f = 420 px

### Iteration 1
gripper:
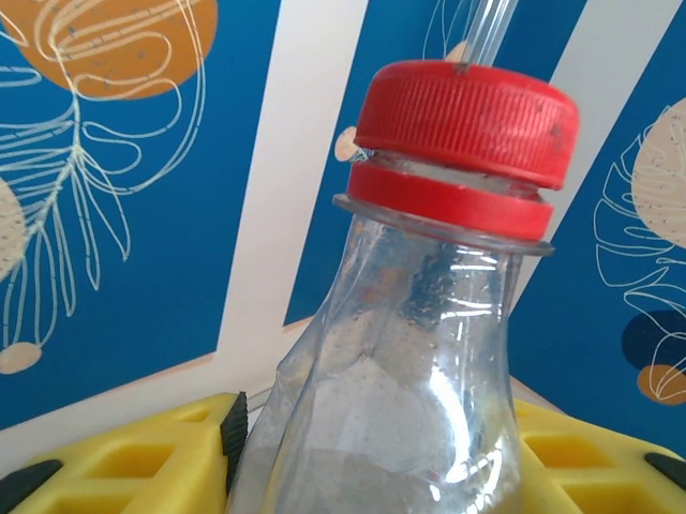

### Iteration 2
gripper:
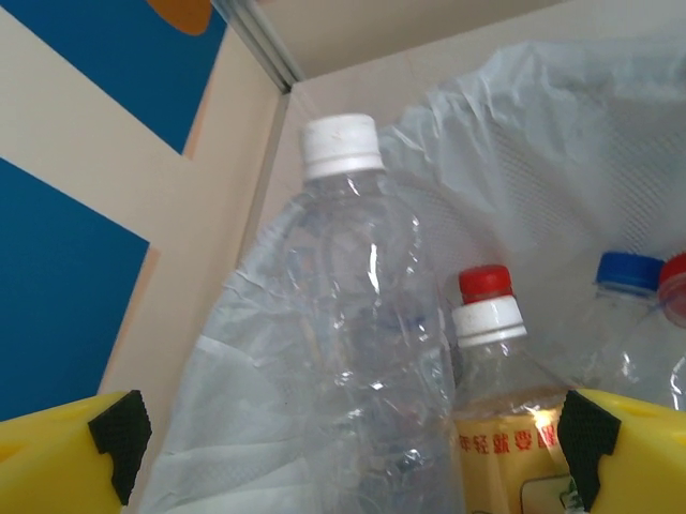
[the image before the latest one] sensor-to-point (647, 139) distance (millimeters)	568
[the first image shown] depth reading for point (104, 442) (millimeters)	69
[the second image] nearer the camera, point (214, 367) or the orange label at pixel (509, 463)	orange label at pixel (509, 463)
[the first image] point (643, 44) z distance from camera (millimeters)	556
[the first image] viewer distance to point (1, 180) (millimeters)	317
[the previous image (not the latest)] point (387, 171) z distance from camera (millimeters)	74
